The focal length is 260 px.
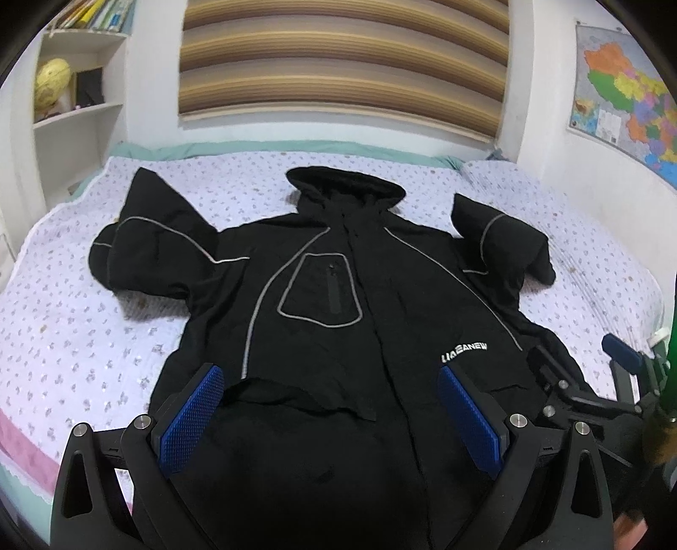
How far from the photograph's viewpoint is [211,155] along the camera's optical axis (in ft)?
2.776

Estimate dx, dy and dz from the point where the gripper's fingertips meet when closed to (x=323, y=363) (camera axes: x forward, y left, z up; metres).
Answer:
(0.146, 0.010, -0.046)

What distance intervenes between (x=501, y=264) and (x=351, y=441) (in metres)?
0.359

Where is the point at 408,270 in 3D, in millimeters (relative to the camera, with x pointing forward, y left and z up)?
(444, -132, 31)

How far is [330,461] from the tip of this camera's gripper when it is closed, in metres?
0.130

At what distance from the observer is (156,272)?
0.907 feet

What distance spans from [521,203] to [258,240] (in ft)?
2.762

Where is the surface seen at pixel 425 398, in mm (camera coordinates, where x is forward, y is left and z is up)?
(253, -99, -119)

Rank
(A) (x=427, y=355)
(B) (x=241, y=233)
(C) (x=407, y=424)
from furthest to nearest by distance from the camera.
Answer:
(B) (x=241, y=233)
(A) (x=427, y=355)
(C) (x=407, y=424)

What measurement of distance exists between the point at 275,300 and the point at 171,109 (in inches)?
42.47

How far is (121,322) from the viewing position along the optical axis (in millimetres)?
303

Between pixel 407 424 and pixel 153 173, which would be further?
pixel 153 173

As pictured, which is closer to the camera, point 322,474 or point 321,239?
point 322,474

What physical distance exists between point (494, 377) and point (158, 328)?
43.8cm

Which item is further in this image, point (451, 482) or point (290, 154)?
point (290, 154)

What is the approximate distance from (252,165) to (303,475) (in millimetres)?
888

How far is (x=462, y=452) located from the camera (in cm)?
19.8

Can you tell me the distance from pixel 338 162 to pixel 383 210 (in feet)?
1.343

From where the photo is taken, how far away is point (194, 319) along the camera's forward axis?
29.6 cm

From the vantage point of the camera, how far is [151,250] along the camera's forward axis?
11.25 inches

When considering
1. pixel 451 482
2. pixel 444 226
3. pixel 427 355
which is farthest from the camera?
pixel 444 226

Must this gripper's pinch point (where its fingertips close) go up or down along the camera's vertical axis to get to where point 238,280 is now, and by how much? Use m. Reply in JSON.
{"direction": "up", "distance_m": 0.046}

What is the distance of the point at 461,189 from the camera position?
85.6cm

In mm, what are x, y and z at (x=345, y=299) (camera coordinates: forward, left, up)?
(378, -18, -16)

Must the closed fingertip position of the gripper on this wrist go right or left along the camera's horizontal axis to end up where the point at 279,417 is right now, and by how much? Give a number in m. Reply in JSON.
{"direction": "left", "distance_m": 0.050}

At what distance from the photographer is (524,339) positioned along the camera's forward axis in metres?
0.329

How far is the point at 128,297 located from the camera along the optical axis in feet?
1.133
